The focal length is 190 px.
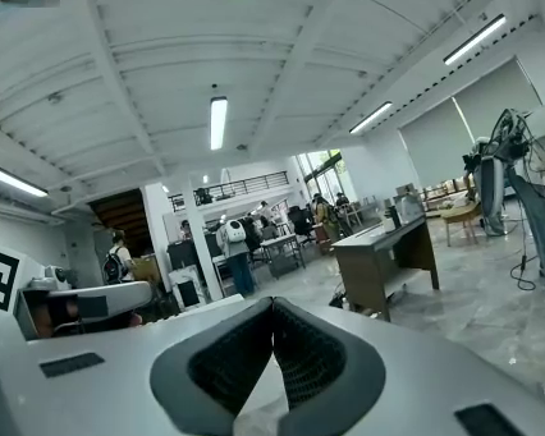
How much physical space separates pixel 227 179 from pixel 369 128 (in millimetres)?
3793

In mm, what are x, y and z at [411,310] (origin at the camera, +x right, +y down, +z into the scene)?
(1203, 822, 1391)

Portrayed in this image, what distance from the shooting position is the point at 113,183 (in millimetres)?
3238

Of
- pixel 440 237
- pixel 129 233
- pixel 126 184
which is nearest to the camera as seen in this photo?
pixel 440 237

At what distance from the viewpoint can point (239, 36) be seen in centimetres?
142.3

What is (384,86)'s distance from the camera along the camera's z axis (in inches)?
102.50

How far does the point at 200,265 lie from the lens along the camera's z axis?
3.71m

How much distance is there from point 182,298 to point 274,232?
2313 millimetres

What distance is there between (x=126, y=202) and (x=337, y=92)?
192.60 inches

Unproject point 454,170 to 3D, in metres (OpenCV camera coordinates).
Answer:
(4.098, -1.012, 3.274)

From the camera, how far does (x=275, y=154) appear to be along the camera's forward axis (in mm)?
4201

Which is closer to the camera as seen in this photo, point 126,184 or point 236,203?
point 126,184

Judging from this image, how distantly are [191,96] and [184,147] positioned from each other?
128.9 cm

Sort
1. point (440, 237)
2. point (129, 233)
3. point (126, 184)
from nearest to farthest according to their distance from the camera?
point (440, 237)
point (126, 184)
point (129, 233)

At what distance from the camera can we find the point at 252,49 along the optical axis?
162.1 centimetres

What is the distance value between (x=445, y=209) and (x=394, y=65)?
7.776ft

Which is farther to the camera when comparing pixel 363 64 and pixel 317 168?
pixel 317 168

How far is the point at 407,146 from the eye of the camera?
4.09m

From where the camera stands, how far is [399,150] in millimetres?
4008

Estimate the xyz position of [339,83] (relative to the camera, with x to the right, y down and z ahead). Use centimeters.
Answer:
(105.7, -211.2, 254.8)

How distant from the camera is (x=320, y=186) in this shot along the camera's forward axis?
4749 millimetres

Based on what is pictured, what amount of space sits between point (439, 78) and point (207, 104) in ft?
14.78

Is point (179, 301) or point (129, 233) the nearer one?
point (179, 301)
